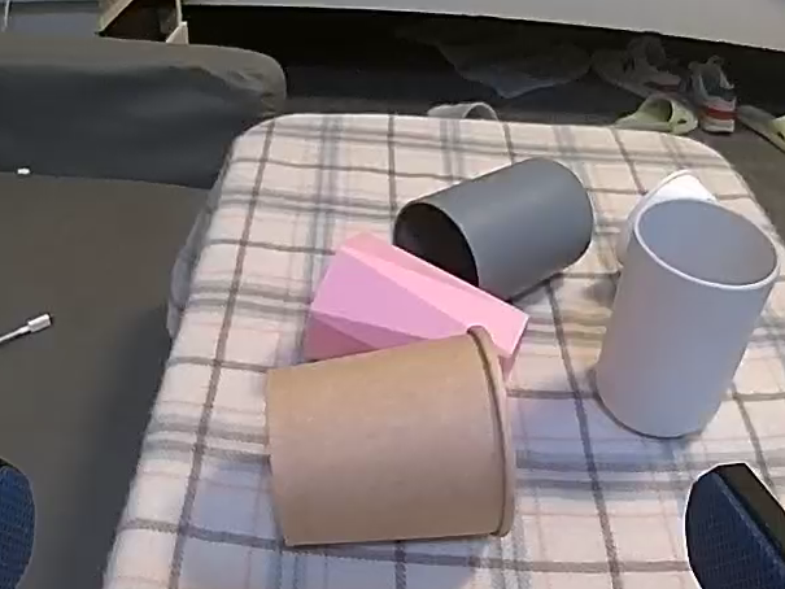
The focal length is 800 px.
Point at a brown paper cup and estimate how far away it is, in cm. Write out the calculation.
Location: (389, 444)
Endpoints: (269, 446), (510, 430)
Apparent span = √((510 - 269)² + (446 - 430)²) = 242 px
Physical span ≈ 8.8 cm
Depth = focal length × physical span / apparent span = 800 × 8.8 / 242 = 29.1 cm
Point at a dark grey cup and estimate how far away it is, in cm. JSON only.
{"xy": [513, 227], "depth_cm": 42.3}
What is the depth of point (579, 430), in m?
0.382
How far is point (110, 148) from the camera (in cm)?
93.0
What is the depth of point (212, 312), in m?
0.447
